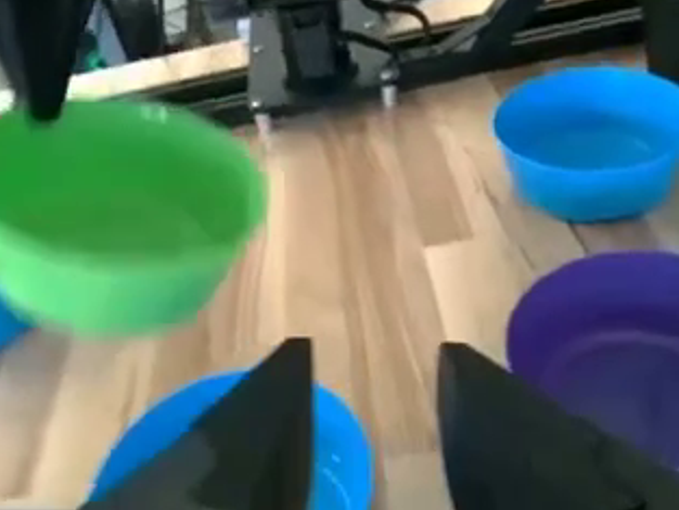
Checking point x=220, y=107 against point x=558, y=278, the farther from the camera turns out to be point x=220, y=107.
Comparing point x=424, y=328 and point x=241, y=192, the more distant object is point x=424, y=328.
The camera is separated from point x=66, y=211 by 0.31 m.
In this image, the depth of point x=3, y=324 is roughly 0.44 m.
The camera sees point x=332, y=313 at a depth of 0.42 m.
